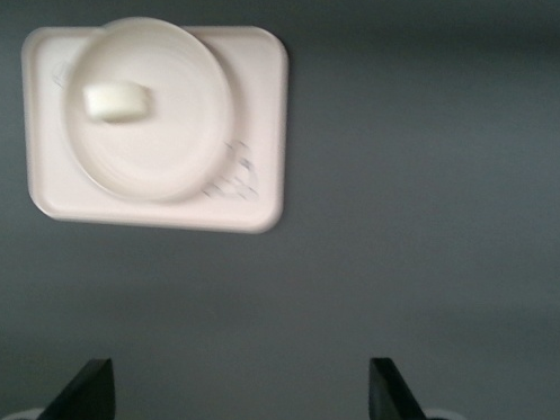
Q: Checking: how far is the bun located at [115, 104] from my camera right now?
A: The bun located at [115, 104] sits about 48.0 centimetres away.
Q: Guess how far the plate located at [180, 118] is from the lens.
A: Maybe 49.9 centimetres.
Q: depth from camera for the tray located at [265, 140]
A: That's 49.2 centimetres.
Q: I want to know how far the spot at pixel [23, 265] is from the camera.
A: Roughly 54.7 centimetres.
